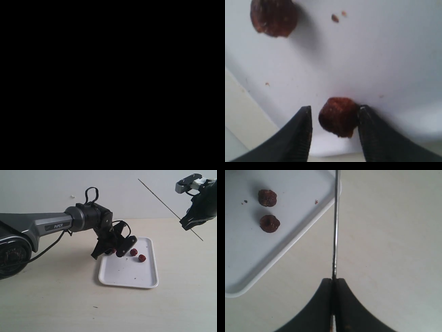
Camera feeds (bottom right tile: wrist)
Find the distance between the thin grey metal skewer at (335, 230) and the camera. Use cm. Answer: 27.4 cm
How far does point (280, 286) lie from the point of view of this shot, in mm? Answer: 263 mm
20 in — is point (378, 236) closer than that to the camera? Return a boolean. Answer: true
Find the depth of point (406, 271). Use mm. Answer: 276 mm
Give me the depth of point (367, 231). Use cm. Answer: 27.8 cm
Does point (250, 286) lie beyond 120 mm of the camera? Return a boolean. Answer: true
